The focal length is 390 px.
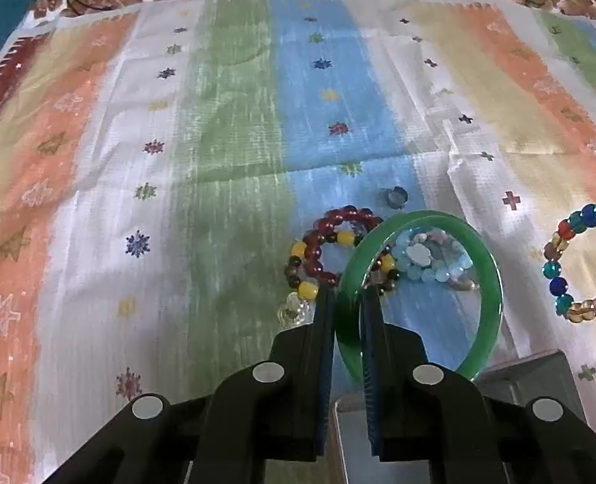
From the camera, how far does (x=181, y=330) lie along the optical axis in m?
0.262

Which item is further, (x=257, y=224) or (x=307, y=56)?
(x=307, y=56)

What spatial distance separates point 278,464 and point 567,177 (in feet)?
1.252

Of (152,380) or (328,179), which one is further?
(328,179)

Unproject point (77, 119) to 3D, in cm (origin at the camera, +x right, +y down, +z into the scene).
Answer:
(-26.1, -13.3, 38.3)

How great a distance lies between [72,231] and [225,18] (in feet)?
1.247

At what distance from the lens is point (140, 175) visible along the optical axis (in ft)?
1.120

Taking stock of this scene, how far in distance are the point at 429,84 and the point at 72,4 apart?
0.675 metres

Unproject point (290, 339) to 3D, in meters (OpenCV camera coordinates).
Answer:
(-0.002, 0.025, 0.099)

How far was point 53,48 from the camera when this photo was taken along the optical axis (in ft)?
1.587

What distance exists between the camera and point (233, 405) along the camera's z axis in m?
0.072

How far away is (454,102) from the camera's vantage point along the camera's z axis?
39.5cm

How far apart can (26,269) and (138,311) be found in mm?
124

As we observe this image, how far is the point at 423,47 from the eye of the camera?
18.11 inches

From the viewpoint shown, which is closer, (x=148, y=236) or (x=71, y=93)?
(x=148, y=236)

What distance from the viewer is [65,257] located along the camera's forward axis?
0.290 metres

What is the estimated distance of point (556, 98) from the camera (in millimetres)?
427

